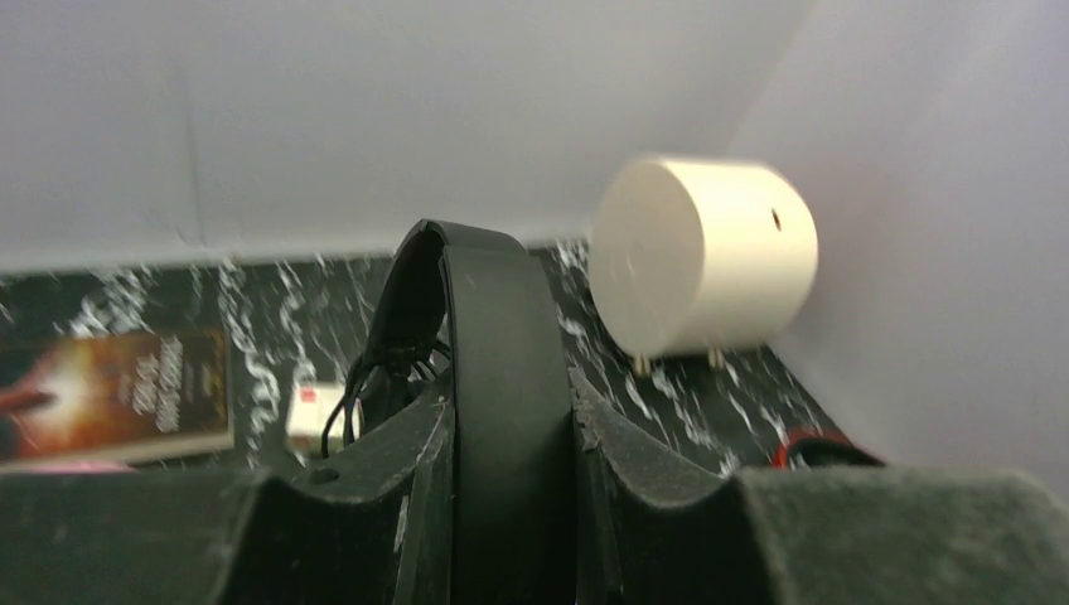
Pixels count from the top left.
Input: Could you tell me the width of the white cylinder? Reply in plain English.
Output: My estimate is 11.1 inches.
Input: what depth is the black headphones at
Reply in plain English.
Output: About 4.8 inches.
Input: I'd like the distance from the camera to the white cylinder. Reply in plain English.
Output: Roughly 22.2 inches.
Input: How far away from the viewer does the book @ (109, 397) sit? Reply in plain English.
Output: It's roughly 19.1 inches from the lens.
